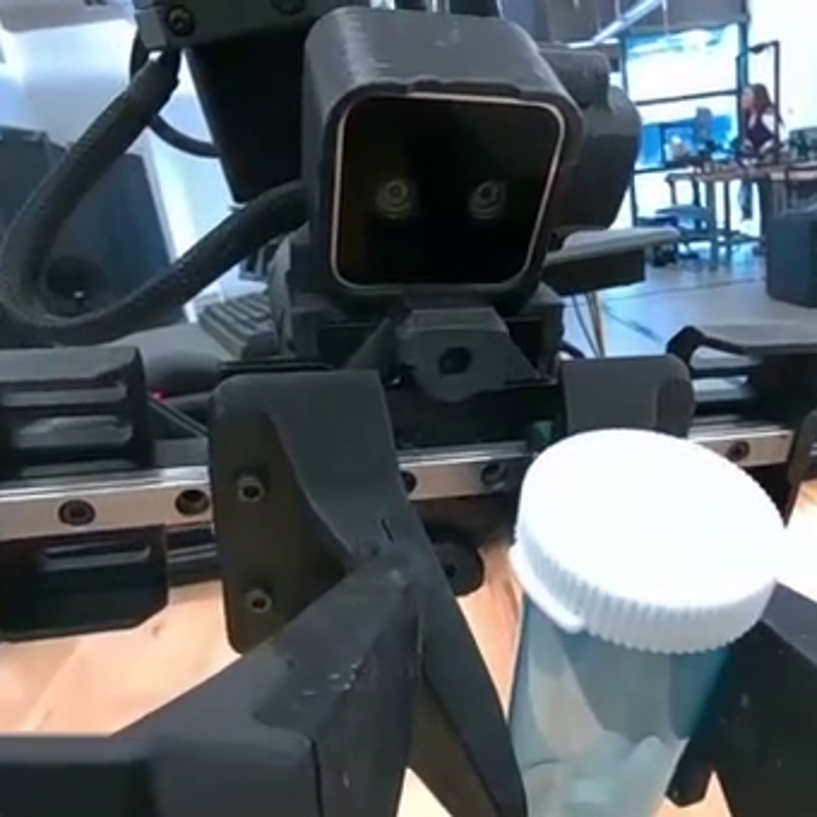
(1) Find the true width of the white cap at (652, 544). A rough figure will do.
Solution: approx. 1 inch
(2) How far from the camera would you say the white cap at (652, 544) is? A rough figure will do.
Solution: approx. 3 inches
